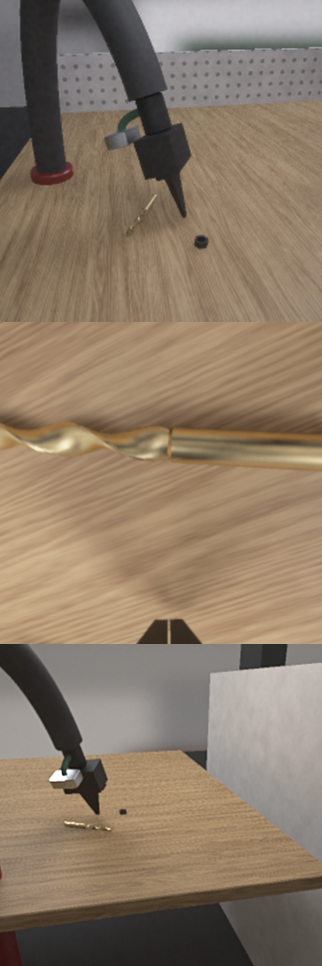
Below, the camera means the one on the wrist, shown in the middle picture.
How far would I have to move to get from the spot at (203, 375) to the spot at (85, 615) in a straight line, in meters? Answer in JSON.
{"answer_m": 0.112}

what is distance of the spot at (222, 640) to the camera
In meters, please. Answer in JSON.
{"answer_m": 0.154}

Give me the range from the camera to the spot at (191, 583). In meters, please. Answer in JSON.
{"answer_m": 0.146}

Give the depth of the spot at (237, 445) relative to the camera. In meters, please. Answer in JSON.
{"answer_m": 0.111}

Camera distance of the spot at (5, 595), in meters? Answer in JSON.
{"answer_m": 0.160}

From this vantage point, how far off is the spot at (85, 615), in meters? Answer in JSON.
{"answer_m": 0.158}

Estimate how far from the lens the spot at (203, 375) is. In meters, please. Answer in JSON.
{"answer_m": 0.115}

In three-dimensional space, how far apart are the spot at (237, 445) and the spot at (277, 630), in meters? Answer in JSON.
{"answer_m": 0.084}

